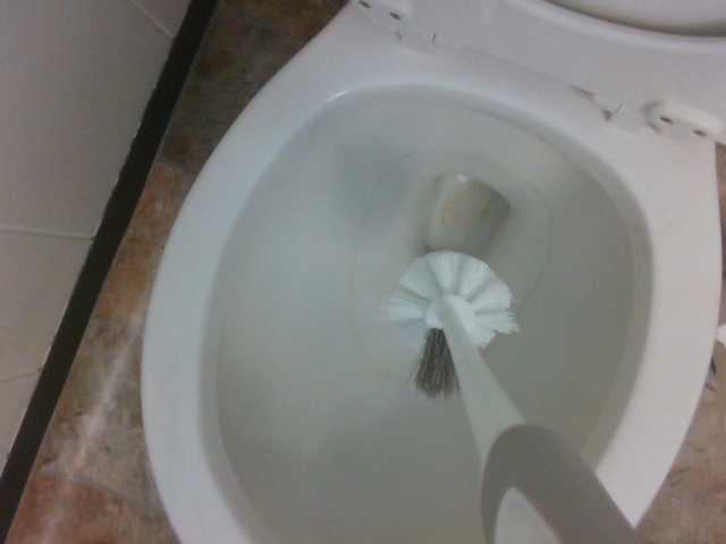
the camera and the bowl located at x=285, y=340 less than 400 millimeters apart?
No.
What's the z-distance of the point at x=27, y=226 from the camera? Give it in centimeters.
75.8 centimeters.
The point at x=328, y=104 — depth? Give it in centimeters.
48.0 centimeters.
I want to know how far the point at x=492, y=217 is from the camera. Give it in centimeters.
65.1 centimeters.
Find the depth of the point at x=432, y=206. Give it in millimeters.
656 millimeters.
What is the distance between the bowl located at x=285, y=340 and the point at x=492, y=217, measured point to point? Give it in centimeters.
23.5 centimeters.
